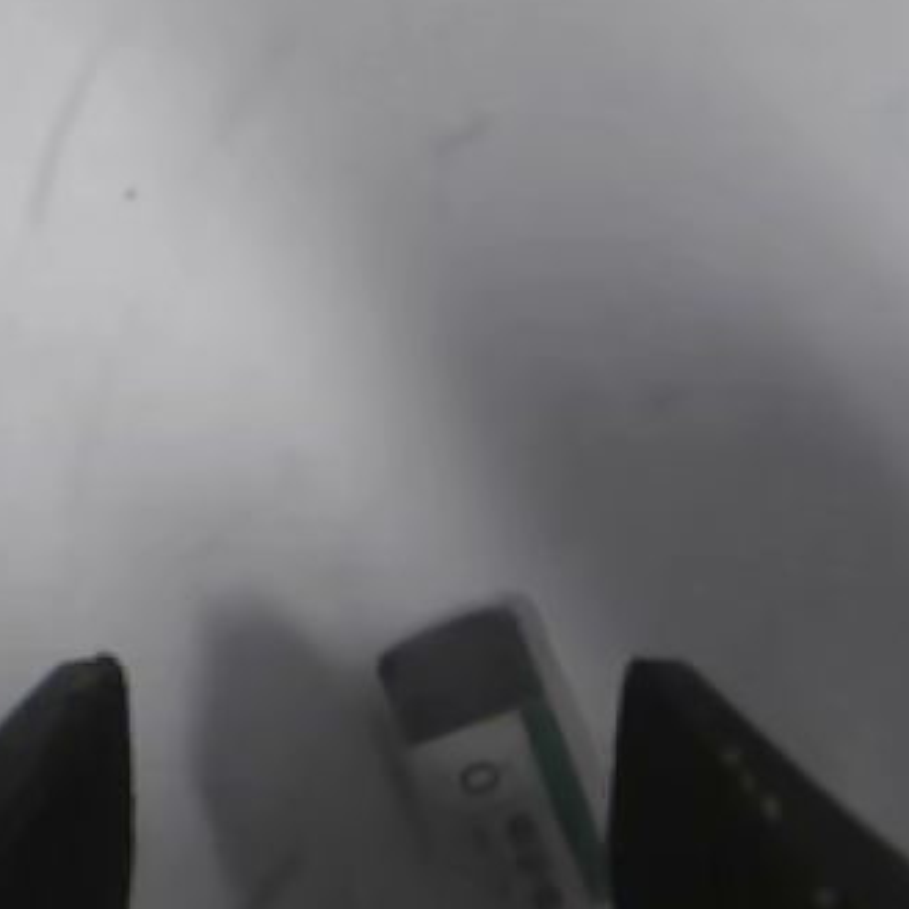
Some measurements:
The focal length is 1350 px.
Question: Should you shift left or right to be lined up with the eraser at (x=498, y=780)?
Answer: Right

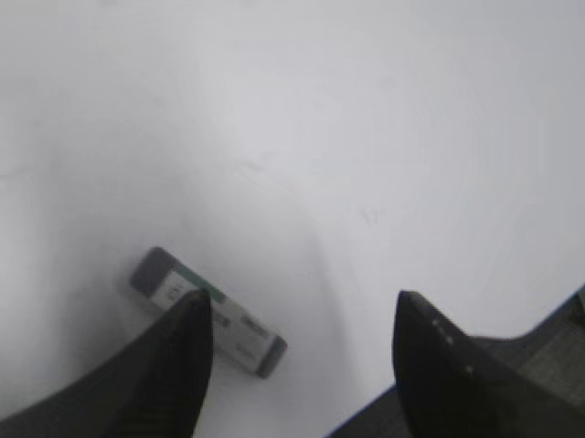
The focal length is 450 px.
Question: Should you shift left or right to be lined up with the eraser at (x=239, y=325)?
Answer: Left

